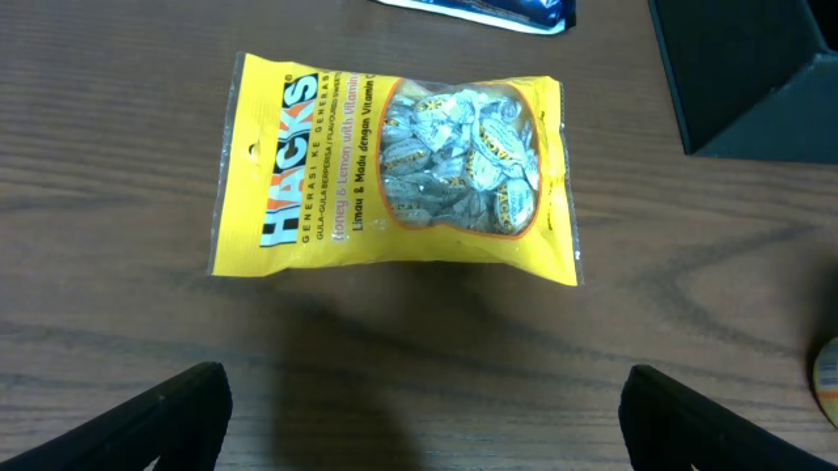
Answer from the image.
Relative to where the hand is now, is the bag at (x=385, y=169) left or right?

left

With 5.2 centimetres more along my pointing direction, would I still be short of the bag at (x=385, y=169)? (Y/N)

Y

